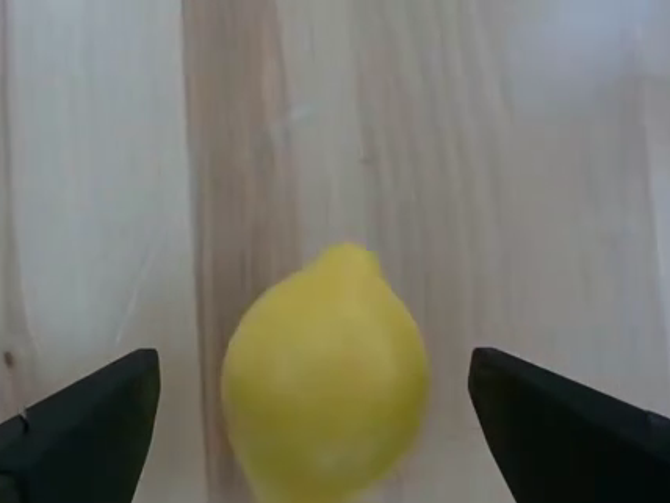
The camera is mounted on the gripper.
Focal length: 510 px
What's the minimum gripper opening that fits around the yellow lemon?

4.7 cm

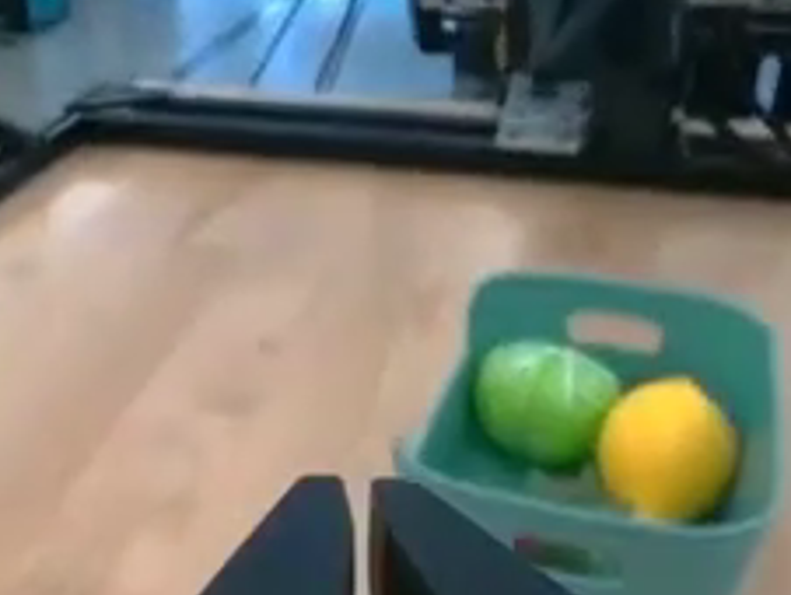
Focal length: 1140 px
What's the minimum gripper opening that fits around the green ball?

4.6 cm

